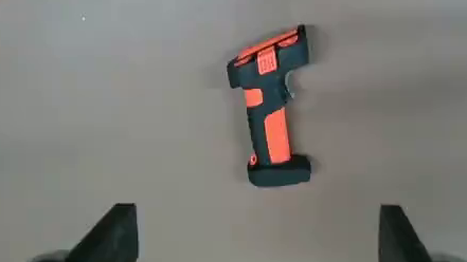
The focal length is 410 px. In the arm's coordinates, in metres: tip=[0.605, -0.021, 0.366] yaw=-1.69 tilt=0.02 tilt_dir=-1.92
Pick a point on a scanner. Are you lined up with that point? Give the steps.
Scanner: at (269, 106)
Going straight down, the gripper lands at: (275, 83)
Error right in the image ~ -0.007 m
Error up in the image ~ -0.028 m
Image right, in the arm's axes = (cos(yaw), sin(yaw)) = (cos(-1.69), sin(-1.69)) = (-0.119, -0.993)
Image up, in the arm's axes = (-sin(yaw), cos(yaw)) = (0.993, -0.119)
Move = error right * image right + error up * image up = -0.007 * (-0.119, -0.993) + (-0.028) * (0.993, -0.119) = (-0.027, 0.010) m
New position = tip + move = (0.605, -0.021) + (-0.027, 0.010) = (0.578, -0.011) m
Length of the move = sqrt((-0.027)**2 + 0.010**2) = 0.029 m
Lined up (within 0.02 m)? 0.029 >= 0.02, so no
